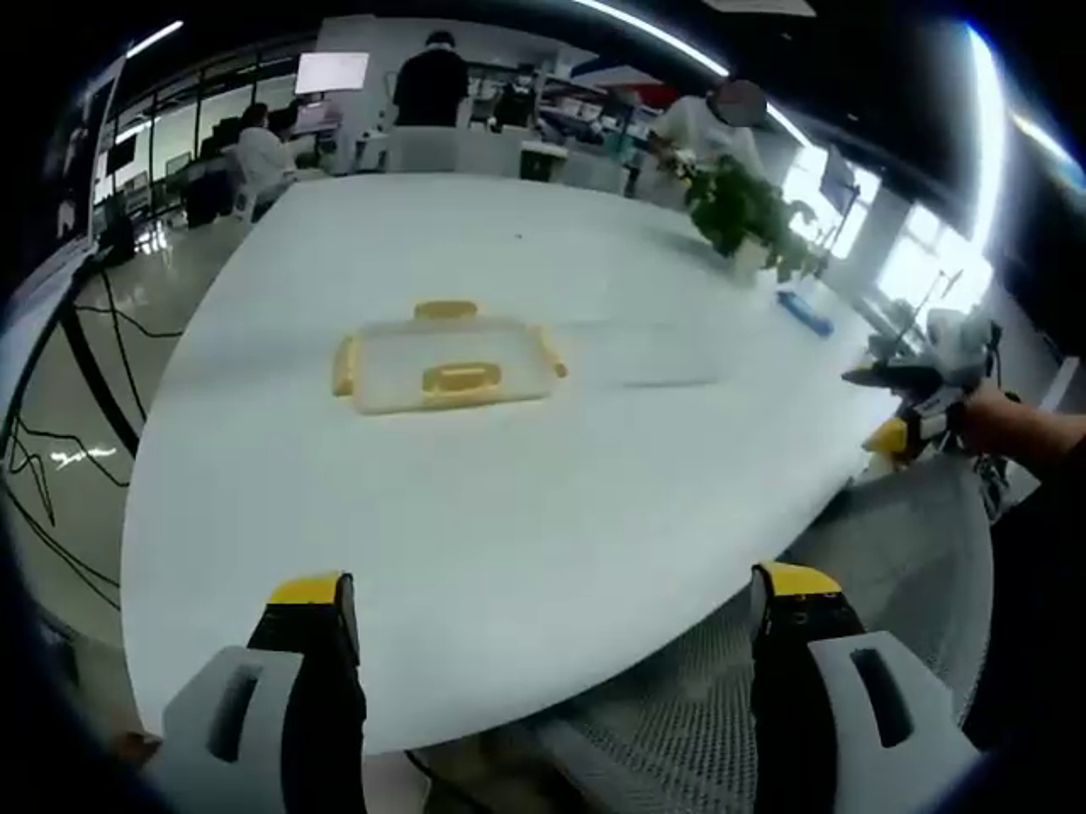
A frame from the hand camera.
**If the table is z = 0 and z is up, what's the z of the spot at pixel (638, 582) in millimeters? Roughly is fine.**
approx. 0 millimetres

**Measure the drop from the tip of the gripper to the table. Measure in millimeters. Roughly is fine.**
approx. 89 millimetres

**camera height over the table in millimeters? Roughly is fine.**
approx. 210 millimetres

